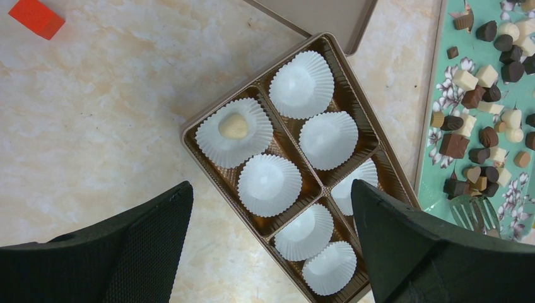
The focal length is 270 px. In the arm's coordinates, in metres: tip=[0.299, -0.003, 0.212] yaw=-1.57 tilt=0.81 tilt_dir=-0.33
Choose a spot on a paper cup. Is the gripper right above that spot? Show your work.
Paper cup: at (227, 151)
Where the gripper would land: (221, 151)
Error right in the picture ≈ 0.007 m
Error up in the picture ≈ 0.000 m
Picture right, in the arm's axes = (cos(yaw), sin(yaw)) = (cos(-1.57), sin(-1.57)) = (0.001, -1.000)
Picture up, in the arm's axes = (-sin(yaw), cos(yaw)) = (1.000, 0.001)
Move = error right · picture right + error up · picture up = 0.007 · (0.001, -1.000) + 0.000 · (1.000, 0.001) = (0.000, -0.007) m
Target = tip + move = (0.299, -0.003) + (0.000, -0.007) = (0.299, -0.010) m
Distance to move = √(0.000² + (-0.007)²) = 0.007 m
Lined up (within 0.02 m)? 0.007 < 0.02, so yes
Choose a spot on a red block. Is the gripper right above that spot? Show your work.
Red block: at (21, 12)
Where the gripper would land: (221, 151)
Error right in the picture ≈ -0.175 m
Error up in the picture ≈ 0.129 m
Picture right, in the arm's axes = (cos(yaw), sin(yaw)) = (cos(-1.57), sin(-1.57)) = (0.001, -1.000)
Picture up, in the arm's axes = (-sin(yaw), cos(yaw)) = (1.000, 0.001)
Move = error right · picture right + error up · picture up = -0.175 · (0.001, -1.000) + 0.129 · (1.000, 0.001) = (0.129, 0.175) m
Target = tip + move = (0.299, -0.003) + (0.129, 0.175) = (0.428, 0.172) m
Distance to move = √(0.129² + 0.175²) = 0.217 m
Lined up (within 0.02 m)? 0.217 ≥ 0.02, so no
